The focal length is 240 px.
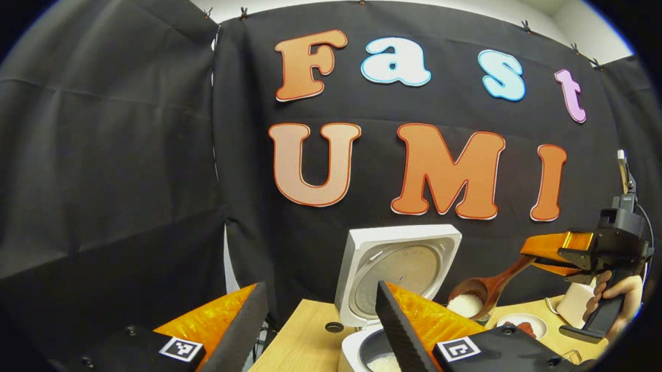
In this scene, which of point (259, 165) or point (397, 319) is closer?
point (397, 319)

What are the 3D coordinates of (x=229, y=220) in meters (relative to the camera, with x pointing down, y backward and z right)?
(0.153, -0.869, -0.401)

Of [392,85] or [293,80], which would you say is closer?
[392,85]

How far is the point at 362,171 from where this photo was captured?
73.0 centimetres

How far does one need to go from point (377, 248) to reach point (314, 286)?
0.604m

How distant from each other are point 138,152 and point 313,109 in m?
0.566

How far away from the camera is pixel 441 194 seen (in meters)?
0.672

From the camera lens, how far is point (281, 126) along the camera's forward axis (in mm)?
791

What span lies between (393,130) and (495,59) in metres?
0.536

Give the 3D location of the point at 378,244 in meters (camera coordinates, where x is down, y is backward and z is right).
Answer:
(0.100, -0.343, 0.072)

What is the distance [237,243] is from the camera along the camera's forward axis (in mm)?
874

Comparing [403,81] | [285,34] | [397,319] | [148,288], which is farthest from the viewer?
[285,34]

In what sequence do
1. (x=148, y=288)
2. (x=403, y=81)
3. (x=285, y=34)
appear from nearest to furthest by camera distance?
(x=148, y=288) → (x=403, y=81) → (x=285, y=34)

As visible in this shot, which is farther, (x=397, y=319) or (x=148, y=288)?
(x=148, y=288)

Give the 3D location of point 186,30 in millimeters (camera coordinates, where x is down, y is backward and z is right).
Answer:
(-690, -592, -539)

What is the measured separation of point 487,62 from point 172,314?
4.707 ft

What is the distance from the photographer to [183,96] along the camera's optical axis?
65.2 cm

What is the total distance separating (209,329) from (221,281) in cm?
91.9

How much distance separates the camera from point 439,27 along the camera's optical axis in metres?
0.621

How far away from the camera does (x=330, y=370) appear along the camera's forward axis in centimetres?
40.5

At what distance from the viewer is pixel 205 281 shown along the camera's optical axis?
0.725 m

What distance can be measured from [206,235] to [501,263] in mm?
1060

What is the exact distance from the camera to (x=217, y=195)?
83.0 cm
